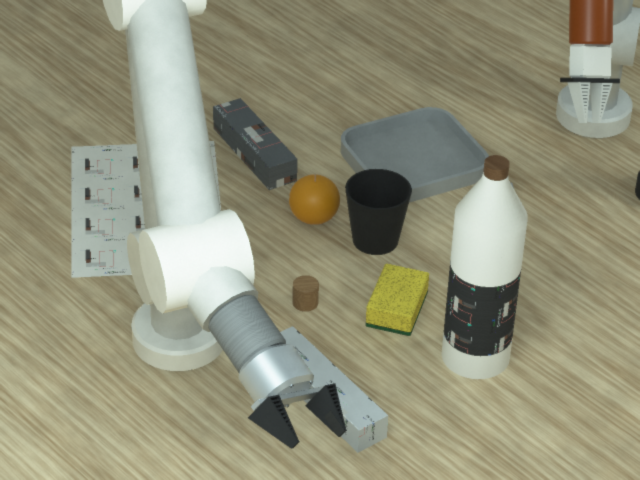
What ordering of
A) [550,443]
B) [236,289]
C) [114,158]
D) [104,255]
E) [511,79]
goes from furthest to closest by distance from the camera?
1. [511,79]
2. [114,158]
3. [104,255]
4. [550,443]
5. [236,289]

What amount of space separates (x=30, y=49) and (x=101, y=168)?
338mm

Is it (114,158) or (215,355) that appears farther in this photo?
(114,158)

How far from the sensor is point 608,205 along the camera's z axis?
2.57 metres

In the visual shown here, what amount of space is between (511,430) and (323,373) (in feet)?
0.80

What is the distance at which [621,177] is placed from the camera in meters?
2.62

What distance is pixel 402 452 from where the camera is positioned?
2.18m

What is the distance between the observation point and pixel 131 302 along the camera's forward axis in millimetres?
2383

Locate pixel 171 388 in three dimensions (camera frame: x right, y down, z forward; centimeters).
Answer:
(-18.7, 18.7, 225.9)

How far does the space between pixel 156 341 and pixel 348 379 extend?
0.824ft

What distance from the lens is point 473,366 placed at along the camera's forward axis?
2.27 meters

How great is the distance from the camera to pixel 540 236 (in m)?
2.51

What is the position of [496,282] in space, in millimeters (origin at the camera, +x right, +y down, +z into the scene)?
(214, 52, 2185)

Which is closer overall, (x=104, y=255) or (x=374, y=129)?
(x=104, y=255)

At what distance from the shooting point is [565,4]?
2.99 meters

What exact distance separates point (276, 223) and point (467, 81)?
46.6cm

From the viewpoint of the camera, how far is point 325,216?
2.49 m
